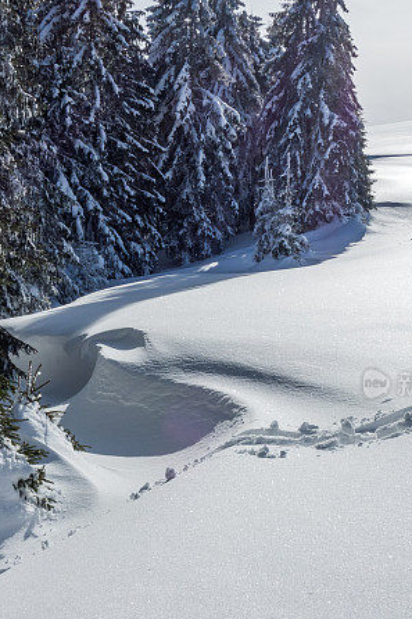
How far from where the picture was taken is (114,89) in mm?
22404

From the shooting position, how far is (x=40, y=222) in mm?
18487

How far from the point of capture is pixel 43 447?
235 inches

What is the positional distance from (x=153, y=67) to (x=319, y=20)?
263 inches

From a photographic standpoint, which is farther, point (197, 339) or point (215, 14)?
point (215, 14)

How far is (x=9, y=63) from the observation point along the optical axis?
13762 millimetres

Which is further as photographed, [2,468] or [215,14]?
[215,14]

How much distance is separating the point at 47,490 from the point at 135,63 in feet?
74.3

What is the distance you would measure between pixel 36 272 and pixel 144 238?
1271cm

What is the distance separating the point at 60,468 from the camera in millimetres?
5731

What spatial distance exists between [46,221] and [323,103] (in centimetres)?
1222

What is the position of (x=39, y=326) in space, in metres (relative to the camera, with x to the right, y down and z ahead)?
(-3.10, 0.34, 12.01)

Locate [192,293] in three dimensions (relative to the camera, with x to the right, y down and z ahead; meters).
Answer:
(-0.28, -0.30, 12.96)

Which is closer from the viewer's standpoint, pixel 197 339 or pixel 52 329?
pixel 197 339

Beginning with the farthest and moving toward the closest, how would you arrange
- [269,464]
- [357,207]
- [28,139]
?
[357,207] → [28,139] → [269,464]

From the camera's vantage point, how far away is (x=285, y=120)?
86.9 ft

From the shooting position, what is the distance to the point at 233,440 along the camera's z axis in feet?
18.3

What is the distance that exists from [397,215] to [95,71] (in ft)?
43.5

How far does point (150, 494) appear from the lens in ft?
14.8

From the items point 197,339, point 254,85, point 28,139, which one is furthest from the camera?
point 254,85

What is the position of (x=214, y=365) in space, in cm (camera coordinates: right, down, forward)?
(11, 72, 809)

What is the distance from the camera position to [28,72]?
18090 millimetres

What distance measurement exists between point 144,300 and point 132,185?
12.0 metres
